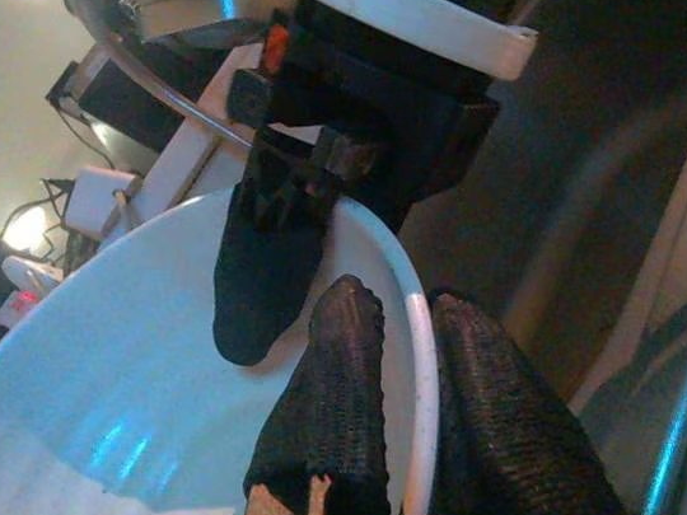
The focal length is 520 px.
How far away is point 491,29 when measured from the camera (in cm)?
10.1

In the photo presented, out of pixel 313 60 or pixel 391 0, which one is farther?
pixel 313 60

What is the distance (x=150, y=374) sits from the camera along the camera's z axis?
0.18m

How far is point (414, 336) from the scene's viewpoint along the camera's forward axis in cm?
8.0

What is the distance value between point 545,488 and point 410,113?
9.0 centimetres

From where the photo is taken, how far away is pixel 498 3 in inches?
4.33

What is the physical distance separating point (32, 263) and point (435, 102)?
543 millimetres

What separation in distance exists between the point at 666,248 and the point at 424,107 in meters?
0.08

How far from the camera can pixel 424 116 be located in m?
0.12

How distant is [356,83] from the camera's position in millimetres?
123

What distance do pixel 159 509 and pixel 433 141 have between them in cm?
13.8

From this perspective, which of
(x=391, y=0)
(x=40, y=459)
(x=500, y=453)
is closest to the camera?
(x=500, y=453)

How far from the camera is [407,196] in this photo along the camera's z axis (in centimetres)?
13.5

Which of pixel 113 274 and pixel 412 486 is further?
pixel 113 274

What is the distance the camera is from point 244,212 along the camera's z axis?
139 mm

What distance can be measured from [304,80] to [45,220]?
0.55 m

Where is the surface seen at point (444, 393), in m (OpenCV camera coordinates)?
(0.015, 0.020, 0.073)

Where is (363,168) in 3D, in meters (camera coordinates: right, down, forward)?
(0.005, -0.022, 0.128)

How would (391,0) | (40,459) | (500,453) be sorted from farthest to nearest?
(40,459) > (391,0) > (500,453)

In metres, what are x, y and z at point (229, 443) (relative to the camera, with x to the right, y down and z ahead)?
(-0.037, 0.060, 0.164)

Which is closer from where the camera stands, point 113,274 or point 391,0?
point 391,0

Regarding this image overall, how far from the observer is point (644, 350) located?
12.4 cm
